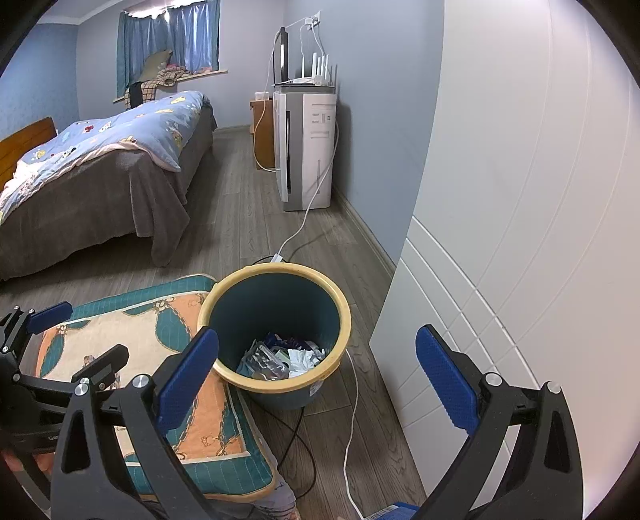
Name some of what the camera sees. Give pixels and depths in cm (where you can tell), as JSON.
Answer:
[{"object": "white cable", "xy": [355, 405]}, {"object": "floor", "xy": [248, 224], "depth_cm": 107.8}, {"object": "bed", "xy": [100, 168]}]

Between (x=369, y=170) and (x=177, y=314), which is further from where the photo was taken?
(x=369, y=170)

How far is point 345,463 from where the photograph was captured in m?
0.402

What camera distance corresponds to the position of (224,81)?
2.315 m

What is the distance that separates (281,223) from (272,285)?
64.5cm

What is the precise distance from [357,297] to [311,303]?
31.5cm

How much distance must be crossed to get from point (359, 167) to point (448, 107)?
70.7cm

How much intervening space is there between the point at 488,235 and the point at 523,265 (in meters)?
0.057

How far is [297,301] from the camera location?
0.518 m

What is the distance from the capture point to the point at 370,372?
1.906 ft

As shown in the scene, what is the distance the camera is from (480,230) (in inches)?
9.36

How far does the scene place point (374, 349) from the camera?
0.594 meters

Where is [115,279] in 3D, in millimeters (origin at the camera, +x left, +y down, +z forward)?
(836, 73, 770)

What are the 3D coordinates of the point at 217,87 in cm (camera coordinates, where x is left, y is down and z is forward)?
(125.1, -220.5, 233.1)

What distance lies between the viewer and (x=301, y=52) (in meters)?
1.001

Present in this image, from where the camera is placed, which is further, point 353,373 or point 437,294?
point 353,373

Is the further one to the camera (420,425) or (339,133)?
(339,133)

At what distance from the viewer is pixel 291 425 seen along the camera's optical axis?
1.549ft
